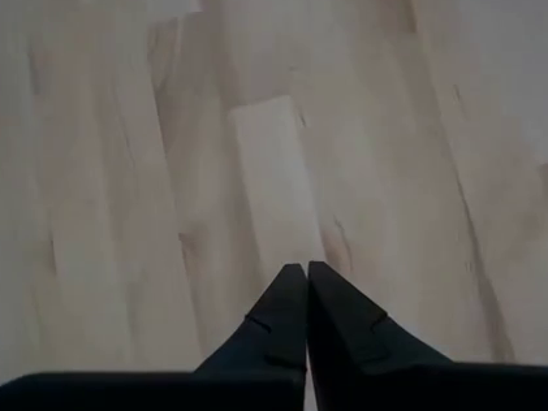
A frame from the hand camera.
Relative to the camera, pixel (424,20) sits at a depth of 284 millimetres.
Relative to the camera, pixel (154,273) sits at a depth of 281 millimetres.
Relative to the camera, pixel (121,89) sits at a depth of 301 millimetres.
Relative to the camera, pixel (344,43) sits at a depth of 288 millimetres.
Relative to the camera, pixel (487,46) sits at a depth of 278 millimetres.
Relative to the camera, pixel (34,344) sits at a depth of 283 millimetres.
